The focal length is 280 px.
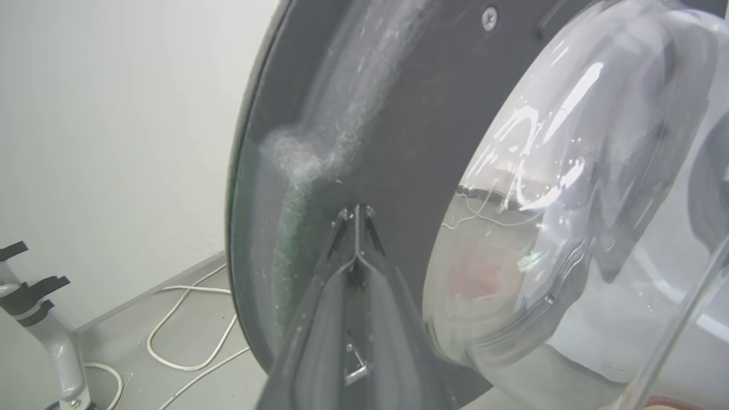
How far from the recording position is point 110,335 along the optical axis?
692 millimetres

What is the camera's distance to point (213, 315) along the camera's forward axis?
0.746 metres

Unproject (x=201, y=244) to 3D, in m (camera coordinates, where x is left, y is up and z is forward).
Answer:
(0.428, -0.127, 0.745)

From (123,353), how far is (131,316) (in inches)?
4.86

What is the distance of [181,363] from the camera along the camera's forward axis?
2.068 ft

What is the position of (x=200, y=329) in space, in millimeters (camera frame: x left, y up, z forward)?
(415, -342, 711)

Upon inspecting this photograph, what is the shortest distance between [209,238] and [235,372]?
0.334 metres

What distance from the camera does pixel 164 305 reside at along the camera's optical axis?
77.4 cm

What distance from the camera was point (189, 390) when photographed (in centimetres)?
57.7

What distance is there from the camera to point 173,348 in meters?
0.664

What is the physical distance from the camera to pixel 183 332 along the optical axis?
705 mm

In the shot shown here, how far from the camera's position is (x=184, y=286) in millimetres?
800

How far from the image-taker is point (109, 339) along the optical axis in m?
0.684

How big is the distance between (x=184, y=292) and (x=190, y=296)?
0.069 ft

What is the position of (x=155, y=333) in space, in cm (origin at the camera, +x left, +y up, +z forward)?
(52.3, -34.9, 69.3)
